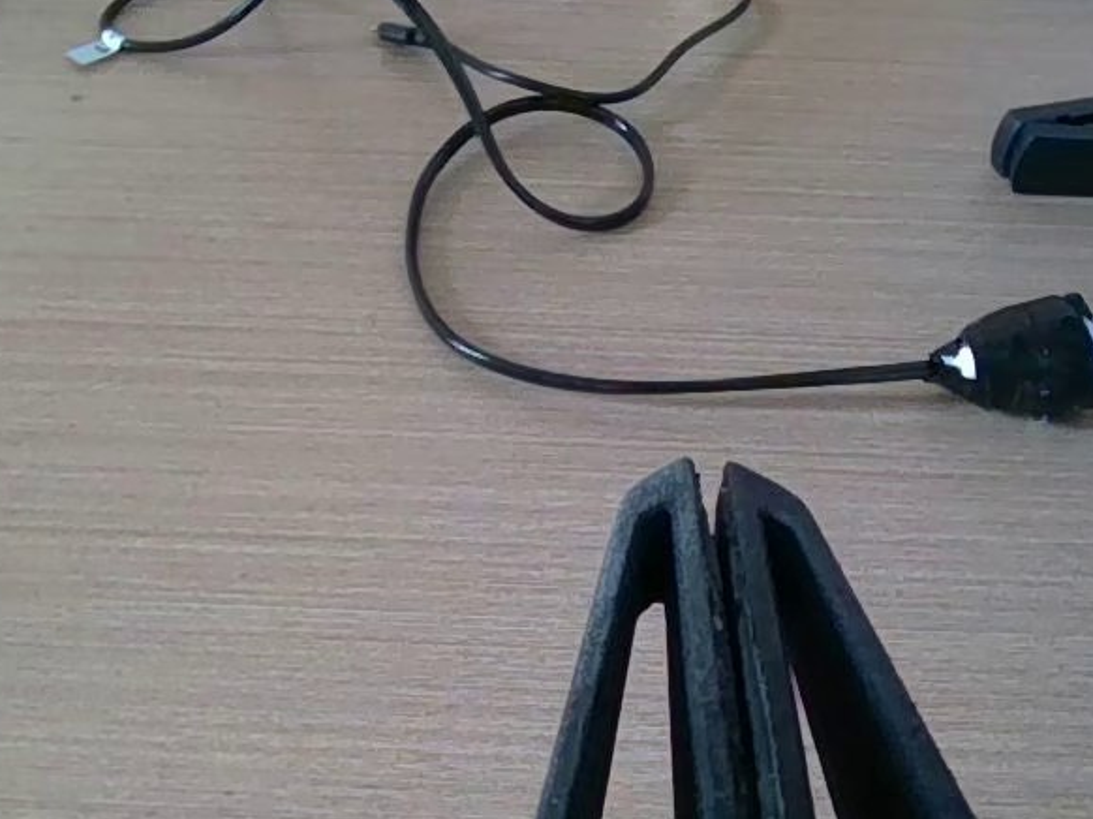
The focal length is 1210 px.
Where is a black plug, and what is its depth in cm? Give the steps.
Pixel: (1024, 365)
Edges: (1017, 414), (1037, 300)
Size in the image = sqrt((1037 - 1017)^2 + (414 - 300)^2) = 116 px
Real size ≈ 3.4 cm
Distance from the camera = focal length * real size / size in the image = 1210 * 3.4 / 116 = 35.5 cm
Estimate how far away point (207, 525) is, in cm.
31.2
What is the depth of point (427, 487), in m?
0.323
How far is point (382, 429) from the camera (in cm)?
33.4
